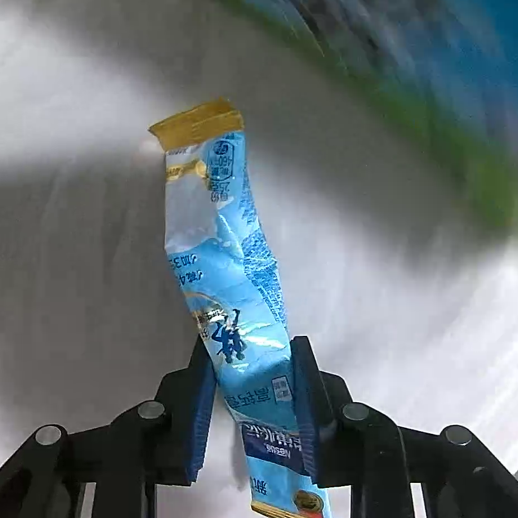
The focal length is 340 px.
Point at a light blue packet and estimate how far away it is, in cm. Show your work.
Location: (221, 262)
Opposite edges: (201, 336), (284, 316)
Apparent size = √((284 − 201)² + (336 − 316)²) = 85 px
True size ≈ 2.3 cm
Distance from the camera = focal length × true size / apparent size = 340 × 2.3 / 85 = 9.2 cm
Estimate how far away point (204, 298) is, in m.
0.087
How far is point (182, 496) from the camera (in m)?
0.114
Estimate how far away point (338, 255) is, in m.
0.119
